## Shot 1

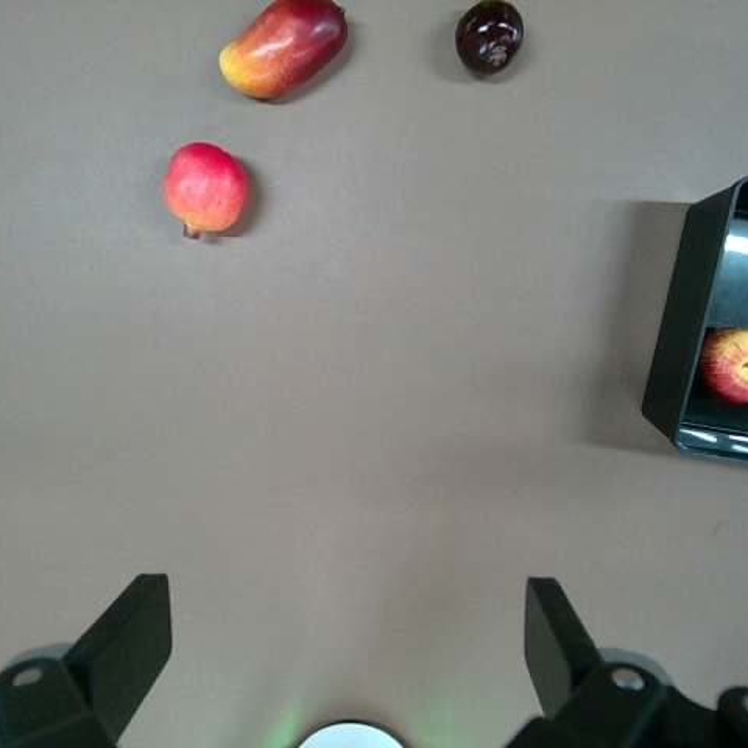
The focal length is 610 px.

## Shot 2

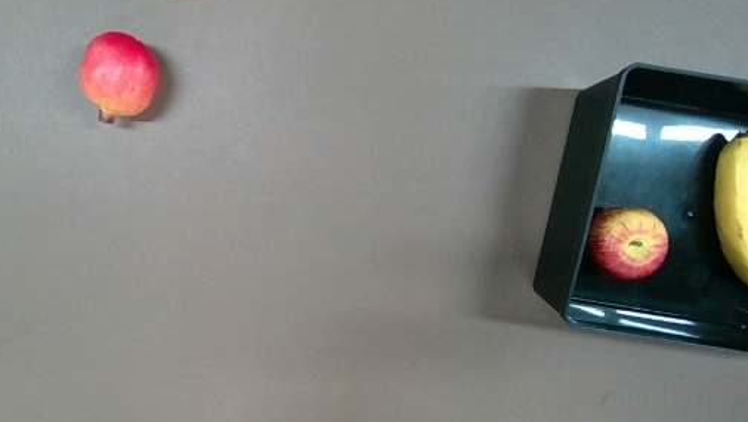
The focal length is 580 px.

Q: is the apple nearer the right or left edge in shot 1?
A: right
